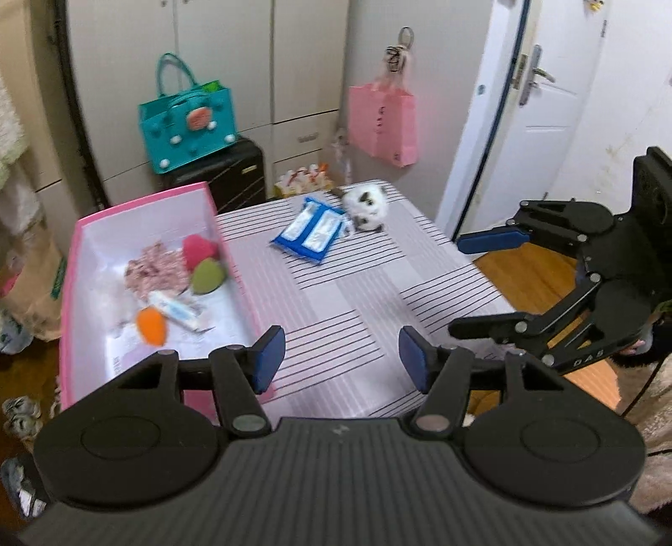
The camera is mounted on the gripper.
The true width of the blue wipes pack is 7.0 centimetres.
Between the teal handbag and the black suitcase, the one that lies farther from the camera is the black suitcase.
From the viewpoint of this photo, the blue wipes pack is 47.3 centimetres away.
